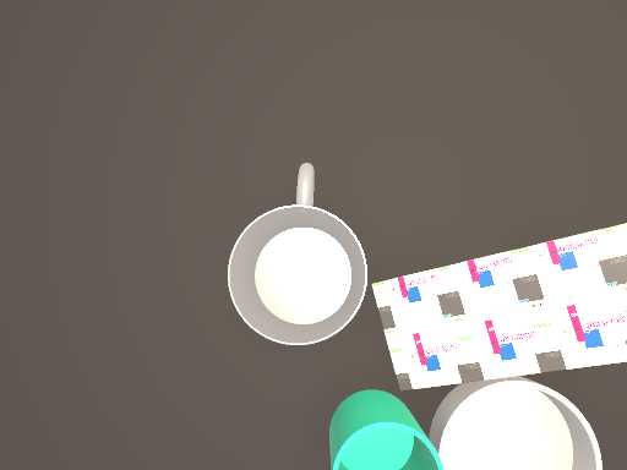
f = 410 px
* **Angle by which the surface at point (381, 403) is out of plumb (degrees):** 0
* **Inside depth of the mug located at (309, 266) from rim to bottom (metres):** 0.083
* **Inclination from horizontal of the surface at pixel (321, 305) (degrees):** 0
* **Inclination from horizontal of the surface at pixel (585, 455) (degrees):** 89
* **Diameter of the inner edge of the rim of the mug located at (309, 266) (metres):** 0.084
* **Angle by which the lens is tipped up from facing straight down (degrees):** 6
